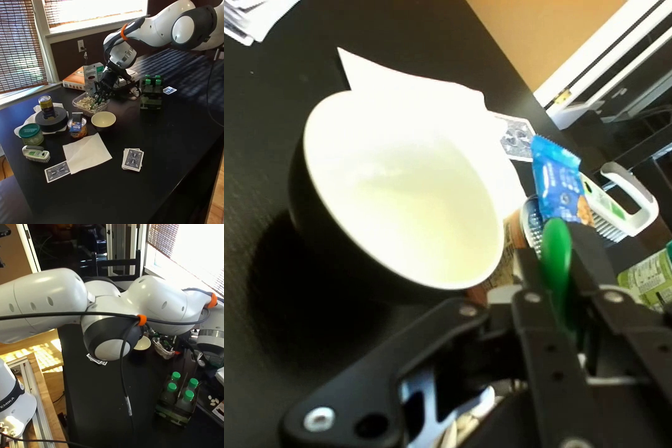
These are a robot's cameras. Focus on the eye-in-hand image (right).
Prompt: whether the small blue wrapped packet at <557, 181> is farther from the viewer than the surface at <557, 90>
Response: No

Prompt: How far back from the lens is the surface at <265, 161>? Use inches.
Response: 10.3 in

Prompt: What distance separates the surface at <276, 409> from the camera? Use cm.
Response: 19.3 cm

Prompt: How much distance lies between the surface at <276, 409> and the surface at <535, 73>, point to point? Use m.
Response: 2.360 m

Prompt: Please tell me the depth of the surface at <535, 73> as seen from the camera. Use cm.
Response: 233.2 cm

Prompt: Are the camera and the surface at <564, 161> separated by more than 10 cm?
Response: Yes

